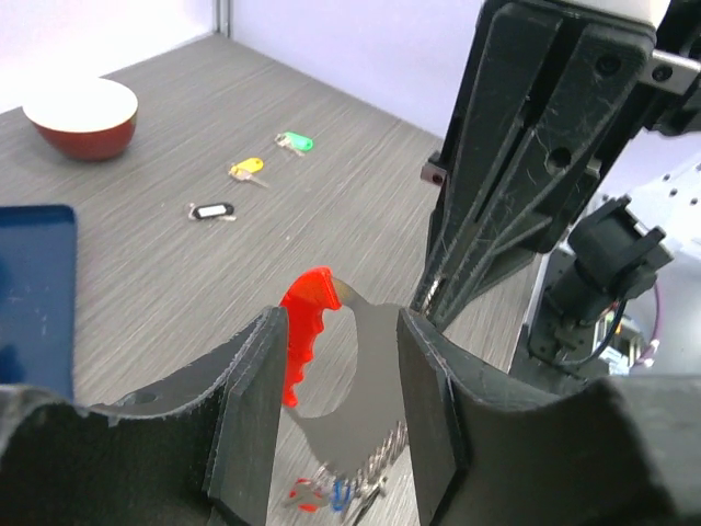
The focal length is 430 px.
Is it pixel (x=282, y=501) or pixel (x=342, y=246) that's closer to the camera?
pixel (x=282, y=501)
Looking at this photo, would you say pixel (x=233, y=77) is nearer to the camera than pixel (x=171, y=343)? True or false?
false
What depth does the camera see pixel (x=136, y=374) at?
about 36.8 cm
Next: pixel (x=372, y=101) or pixel (x=516, y=152), which is closer to the camera?
pixel (x=516, y=152)
Please compute the straight-line distance between pixel (x=171, y=343) and pixel (x=372, y=101).
about 59.1 cm
